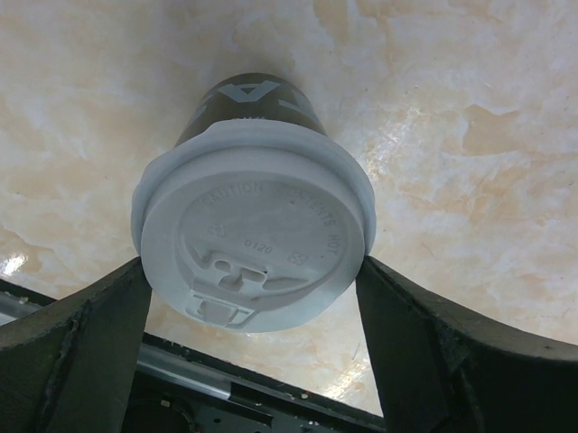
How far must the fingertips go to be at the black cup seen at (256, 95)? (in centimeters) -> about 7 centimeters
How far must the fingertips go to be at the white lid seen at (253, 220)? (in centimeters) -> about 3 centimeters
